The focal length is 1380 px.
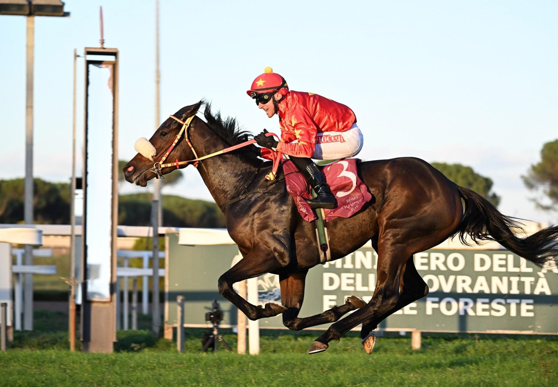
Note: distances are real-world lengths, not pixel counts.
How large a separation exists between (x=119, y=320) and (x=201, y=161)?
9388mm

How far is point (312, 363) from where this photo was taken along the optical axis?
39.0 feet

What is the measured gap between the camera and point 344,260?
603 inches

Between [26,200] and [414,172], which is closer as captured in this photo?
[414,172]

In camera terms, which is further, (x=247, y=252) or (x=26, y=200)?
(x=26, y=200)

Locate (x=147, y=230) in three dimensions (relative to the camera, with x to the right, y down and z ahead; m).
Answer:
(-1.82, 0.51, 18.97)

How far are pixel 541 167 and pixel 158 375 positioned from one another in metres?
58.3

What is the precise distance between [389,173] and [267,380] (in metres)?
1.81

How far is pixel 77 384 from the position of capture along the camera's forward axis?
31.8ft

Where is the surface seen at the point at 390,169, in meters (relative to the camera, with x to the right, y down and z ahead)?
(0.78, -0.16, 9.59)

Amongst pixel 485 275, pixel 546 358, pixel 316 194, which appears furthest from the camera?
pixel 485 275

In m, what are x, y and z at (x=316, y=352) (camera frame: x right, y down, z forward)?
(0.24, 1.04, 9.05)

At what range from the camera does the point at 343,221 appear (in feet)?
30.8

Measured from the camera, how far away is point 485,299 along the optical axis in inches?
597

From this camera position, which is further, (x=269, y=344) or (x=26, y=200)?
(x=26, y=200)

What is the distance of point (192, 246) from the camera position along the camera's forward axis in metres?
15.9

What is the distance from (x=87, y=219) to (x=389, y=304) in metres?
5.52

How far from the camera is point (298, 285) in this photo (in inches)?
394

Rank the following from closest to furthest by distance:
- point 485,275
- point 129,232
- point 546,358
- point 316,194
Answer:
1. point 316,194
2. point 546,358
3. point 485,275
4. point 129,232

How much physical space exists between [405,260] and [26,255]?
10.7m

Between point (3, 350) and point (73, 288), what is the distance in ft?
4.38

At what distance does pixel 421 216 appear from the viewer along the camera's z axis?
9.39 metres

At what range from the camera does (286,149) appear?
364 inches
